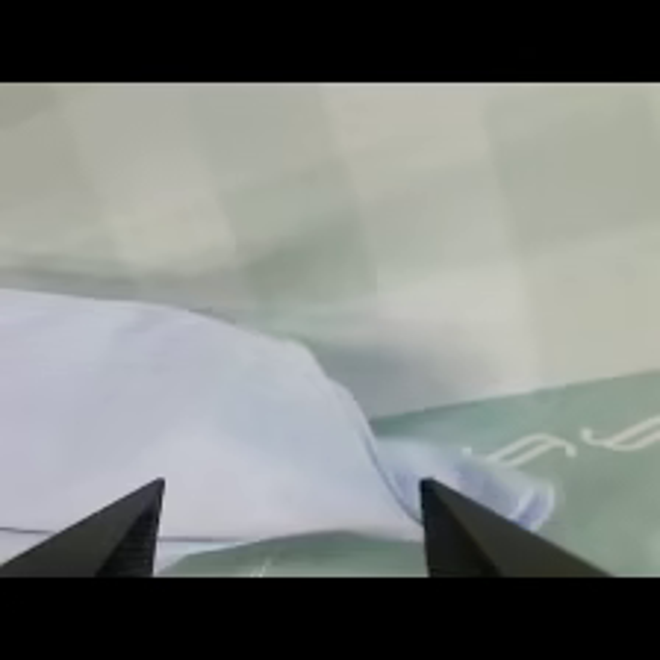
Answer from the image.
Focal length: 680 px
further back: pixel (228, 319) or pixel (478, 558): pixel (228, 319)
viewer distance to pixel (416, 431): 0.232 m
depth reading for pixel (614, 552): 0.227 m
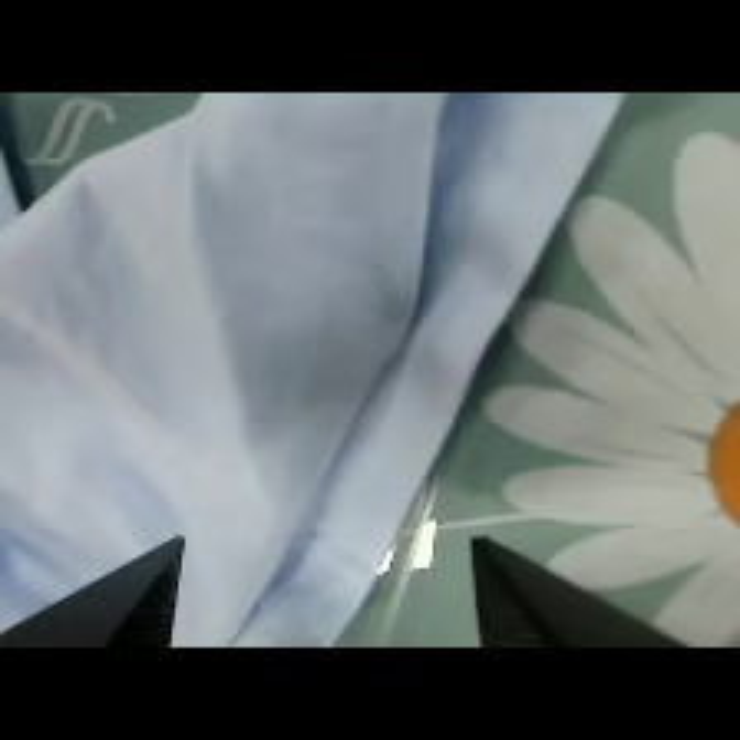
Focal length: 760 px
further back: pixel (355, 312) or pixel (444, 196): pixel (355, 312)
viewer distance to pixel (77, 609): 0.146 m
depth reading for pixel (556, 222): 0.143 m
